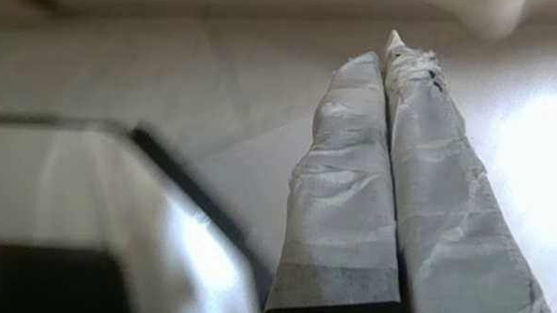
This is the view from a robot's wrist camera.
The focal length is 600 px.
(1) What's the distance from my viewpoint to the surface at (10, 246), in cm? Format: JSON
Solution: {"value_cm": 48.0}
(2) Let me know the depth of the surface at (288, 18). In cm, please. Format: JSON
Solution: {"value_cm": 68.3}
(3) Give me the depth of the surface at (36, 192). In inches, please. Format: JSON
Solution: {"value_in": 18.8}
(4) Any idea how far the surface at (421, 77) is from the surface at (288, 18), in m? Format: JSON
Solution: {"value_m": 0.585}
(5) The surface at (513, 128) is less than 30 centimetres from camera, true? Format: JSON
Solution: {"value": false}
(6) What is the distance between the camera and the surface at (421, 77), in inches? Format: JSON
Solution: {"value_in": 4.6}
